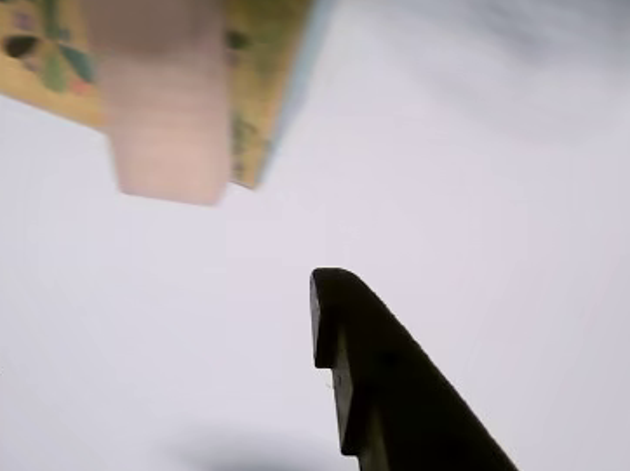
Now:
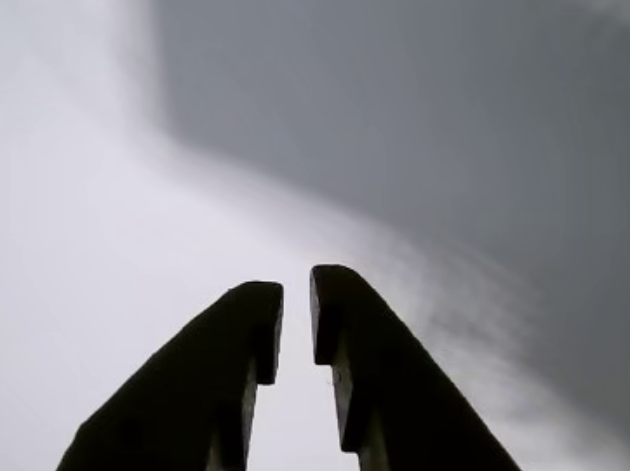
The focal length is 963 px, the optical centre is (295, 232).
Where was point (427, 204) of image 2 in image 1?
out of view
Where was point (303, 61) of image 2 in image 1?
out of view
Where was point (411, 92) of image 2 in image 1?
out of view
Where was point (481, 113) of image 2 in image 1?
out of view
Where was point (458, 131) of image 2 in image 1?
out of view
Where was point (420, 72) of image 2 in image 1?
out of view
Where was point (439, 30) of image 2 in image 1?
out of view
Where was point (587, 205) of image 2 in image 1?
out of view
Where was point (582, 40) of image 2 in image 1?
out of view
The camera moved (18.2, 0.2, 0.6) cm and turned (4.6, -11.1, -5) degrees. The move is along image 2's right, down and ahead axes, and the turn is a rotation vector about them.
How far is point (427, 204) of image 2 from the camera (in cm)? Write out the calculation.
In image 1: out of view, so can't triangulate
Depth by eye: about 15.0 cm
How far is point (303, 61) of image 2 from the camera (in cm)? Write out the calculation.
In image 1: out of view, so can't triangulate
Depth by eye: about 15.0 cm
